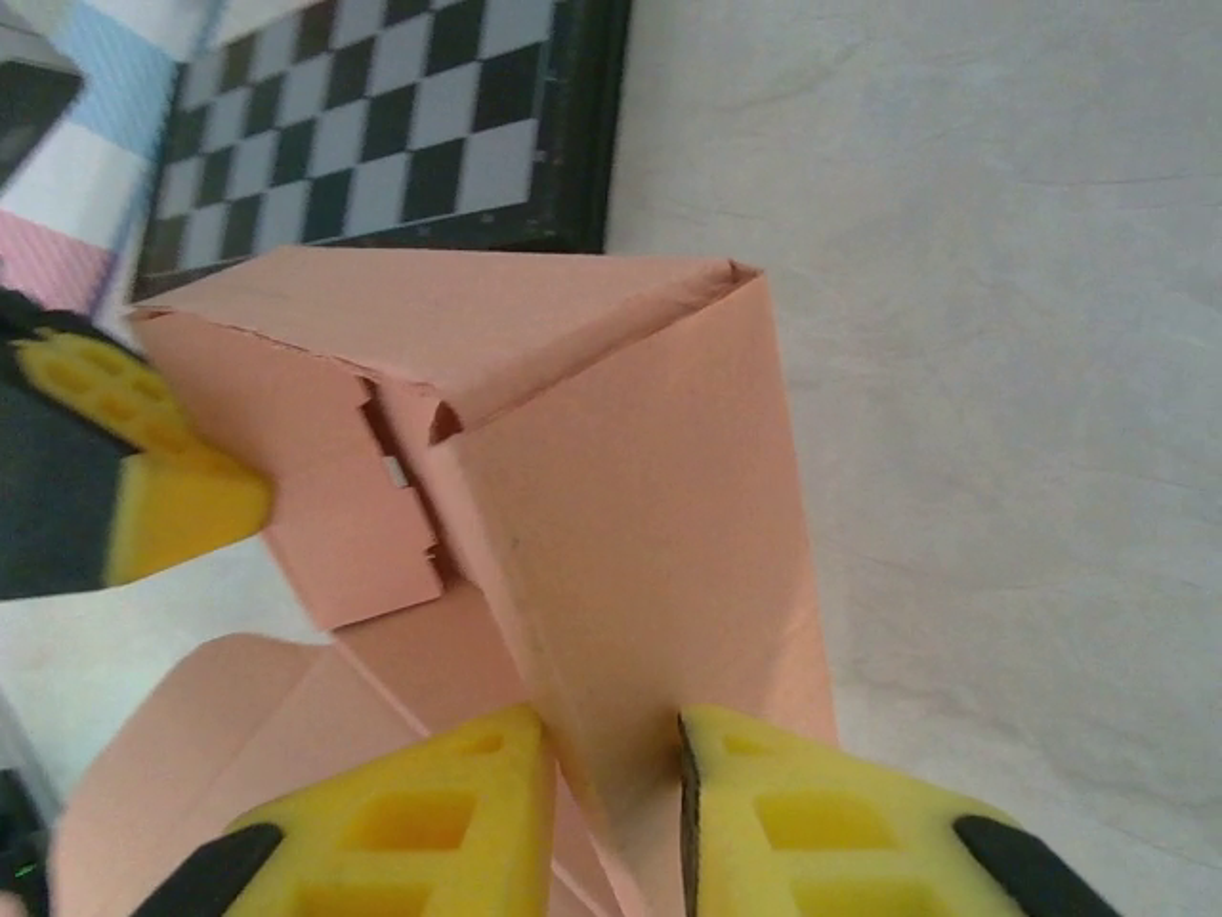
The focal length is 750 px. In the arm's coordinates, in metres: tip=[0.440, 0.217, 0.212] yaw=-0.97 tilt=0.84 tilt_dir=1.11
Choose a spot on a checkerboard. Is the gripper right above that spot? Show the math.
Checkerboard: at (384, 134)
Where the gripper would land: (614, 744)
Error right in the image ≈ -0.215 m
Error up in the image ≈ 0.276 m
Image right, in the arm's axes = (cos(yaw), sin(yaw)) = (cos(-0.97), sin(-0.97)) = (0.565, -0.825)
Image up, in the arm's axes = (-sin(yaw), cos(yaw)) = (0.825, 0.565)
Move = error right · image right + error up · image up = -0.215 · (0.565, -0.825) + 0.276 · (0.825, 0.565) = (0.106, 0.333) m
Target = tip + move = (0.440, 0.217) + (0.106, 0.333) = (0.546, 0.550) m
Length of the move = √(0.106² + 0.333²) = 0.349 m
Lined up (within 0.02 m)? 0.349 ≥ 0.02, so no
